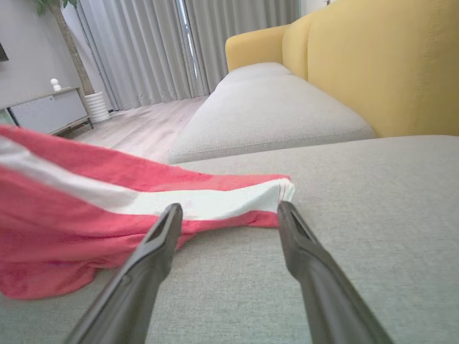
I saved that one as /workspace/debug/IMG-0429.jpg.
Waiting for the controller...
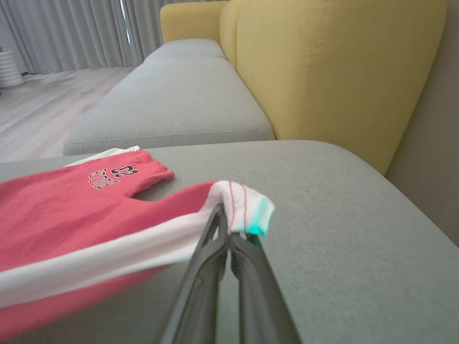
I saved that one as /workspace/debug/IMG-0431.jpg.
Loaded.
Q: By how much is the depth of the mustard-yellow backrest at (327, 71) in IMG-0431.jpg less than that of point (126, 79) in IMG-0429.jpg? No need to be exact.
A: 310 centimetres.
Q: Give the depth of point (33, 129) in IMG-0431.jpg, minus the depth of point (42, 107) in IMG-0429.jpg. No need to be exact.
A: -65 centimetres.
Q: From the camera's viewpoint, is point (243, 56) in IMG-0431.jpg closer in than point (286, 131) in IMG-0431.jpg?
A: Nope.
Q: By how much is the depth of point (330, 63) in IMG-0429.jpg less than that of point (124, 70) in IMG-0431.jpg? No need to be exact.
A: 204 centimetres.
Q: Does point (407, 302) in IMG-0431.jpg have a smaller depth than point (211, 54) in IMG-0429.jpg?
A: Yep.
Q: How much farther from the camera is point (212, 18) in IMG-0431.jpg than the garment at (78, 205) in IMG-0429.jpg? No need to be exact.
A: 218 centimetres.
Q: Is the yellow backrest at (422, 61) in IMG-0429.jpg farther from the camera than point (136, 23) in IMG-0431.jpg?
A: Nope.
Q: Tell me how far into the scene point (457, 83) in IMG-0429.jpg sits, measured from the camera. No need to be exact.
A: 46 centimetres.
